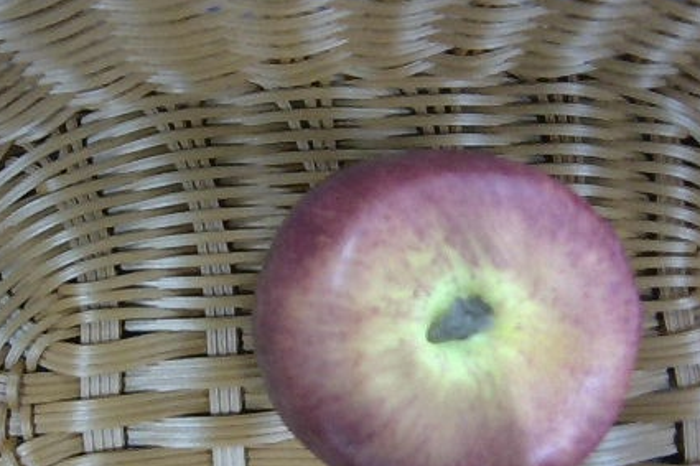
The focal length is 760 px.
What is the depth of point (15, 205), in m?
0.201
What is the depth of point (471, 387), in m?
0.136
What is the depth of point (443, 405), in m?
0.136
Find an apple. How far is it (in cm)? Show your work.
Position in the image: (448, 312)
Edges: (257, 286), (631, 372)
Apparent size = sqrt((631 - 257)^2 + (372 - 286)^2) = 384 px
Real size ≈ 7.1 cm
Depth = focal length * real size / apparent size = 760 * 7.1 / 384 = 14.1 cm
